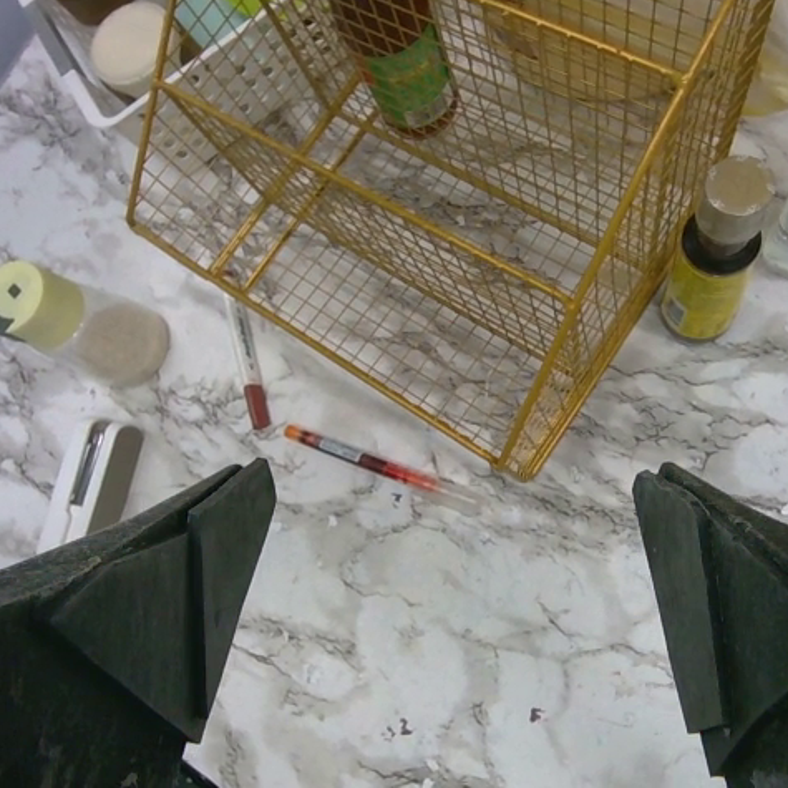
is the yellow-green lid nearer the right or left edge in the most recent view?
left
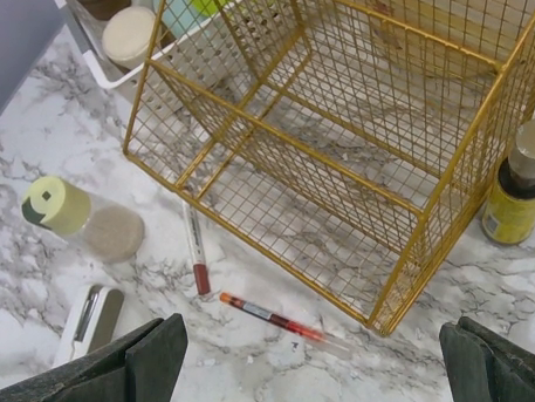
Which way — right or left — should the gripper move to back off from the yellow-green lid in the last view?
right
